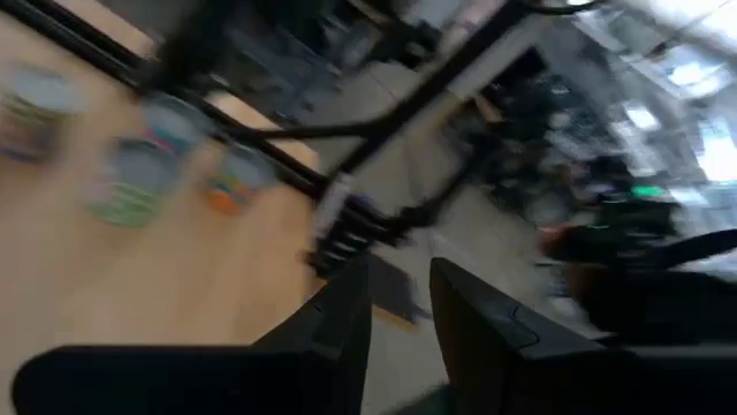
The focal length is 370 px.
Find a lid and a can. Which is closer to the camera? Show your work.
Lid: at (39, 85), depth ≈ 42.2 cm
Can: at (131, 186), depth ≈ 31.8 cm
Depths: 31.8 < 42.2
Answer: can
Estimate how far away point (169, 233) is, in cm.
37.6
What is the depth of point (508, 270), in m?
4.501
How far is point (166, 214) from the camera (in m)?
0.387
